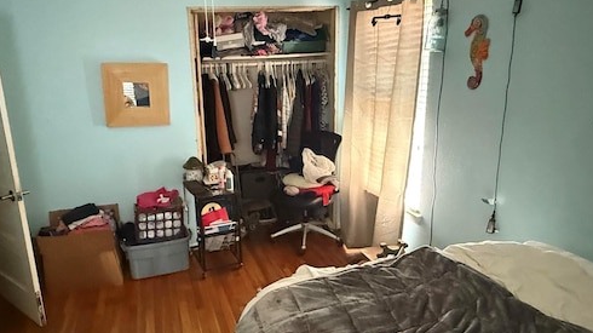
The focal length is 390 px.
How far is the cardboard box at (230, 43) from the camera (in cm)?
336.5
